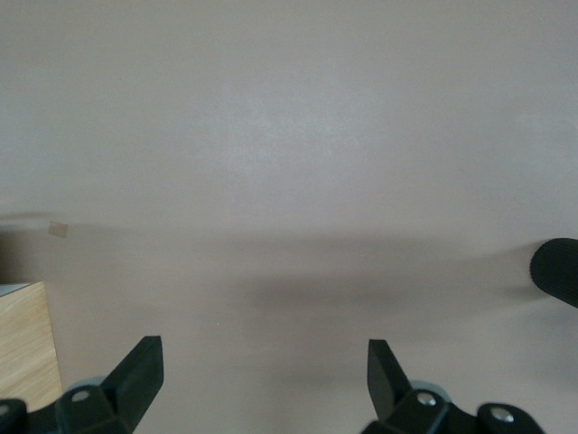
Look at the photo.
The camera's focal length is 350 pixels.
Q1. Camera-to-point [365, 240] range? Measure in inches. Leave out the unit.
A1. 22.1

Q2. Distance of point [133, 380] from the lens? Measure in inches. Leave out the unit.
A2. 4.7

Q3. Point [365, 240] to point [469, 340], how far? Measure in inches. Leave out the unit.
A3. 9.7

Q4. dist point [18, 149] to point [376, 48]? Measure in inches. Leave out the unit.
A4. 22.9

Q5. Camera distance of point [219, 403]? Measure in inches. Leave out the unit.
A5. 23.5

Q6. camera to point [77, 98] distance pls
Measure in inches. Leave out the unit.
A6. 21.2

Q7. what is distance of point [469, 340] to the camera
Measure in inches. Leave out the unit.
A7. 22.8

Q8. please estimate depth for point [18, 149]
Measure in inches. Leave out the unit.
A8. 21.6

